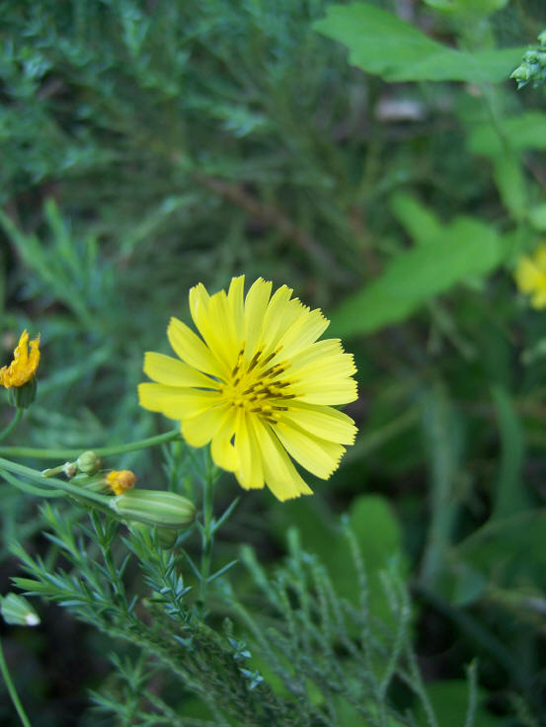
Q: Work out how far the flower bud at (x=155, y=508) is from the camera's viewpoint. Answer in inches. Return JSON.
A: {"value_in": 3.8}
Q: how far away is the flower center at (x=259, y=385) from the broad green leaf at (x=421, y=277)
Answer in inches. Return JSON.
A: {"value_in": 2.1}
